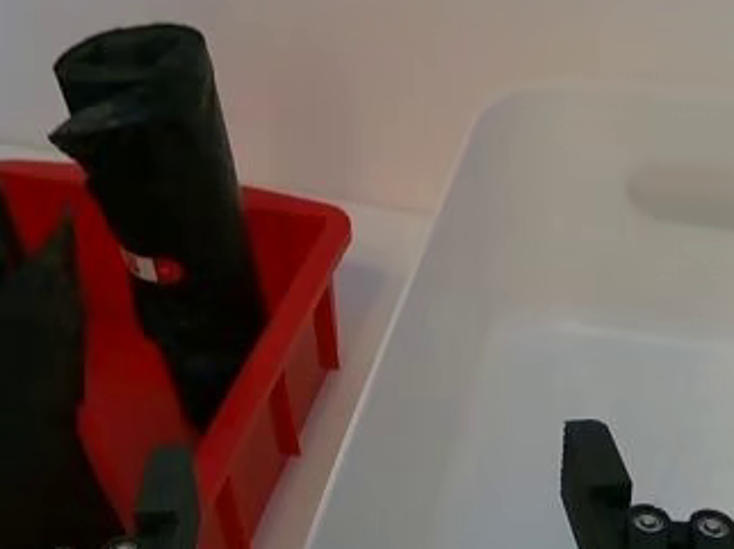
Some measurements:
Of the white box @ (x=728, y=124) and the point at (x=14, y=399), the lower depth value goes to the point at (x=14, y=399).
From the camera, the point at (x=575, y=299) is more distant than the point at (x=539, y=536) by 6.4 cm.
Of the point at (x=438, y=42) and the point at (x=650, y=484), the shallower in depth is the point at (x=650, y=484).
